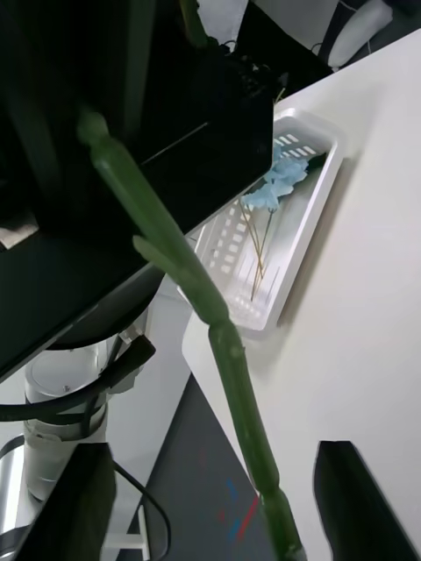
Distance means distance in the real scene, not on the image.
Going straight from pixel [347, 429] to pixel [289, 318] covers 20.3 centimetres.
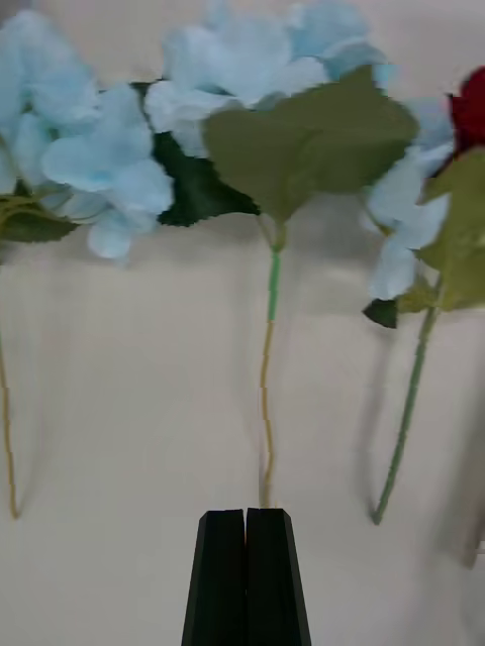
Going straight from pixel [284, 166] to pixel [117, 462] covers 23.0 centimetres.
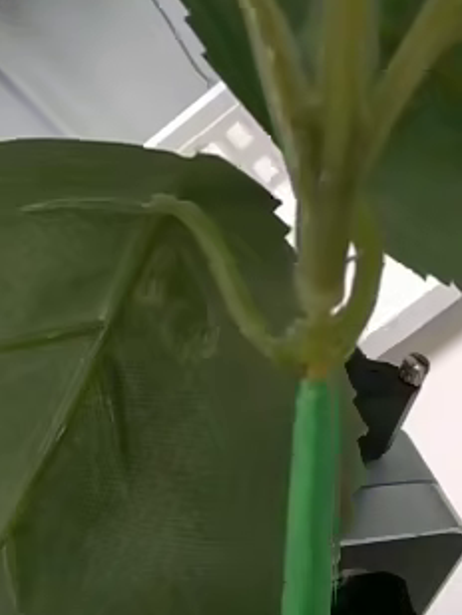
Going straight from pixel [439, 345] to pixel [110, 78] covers 182.1 centimetres.
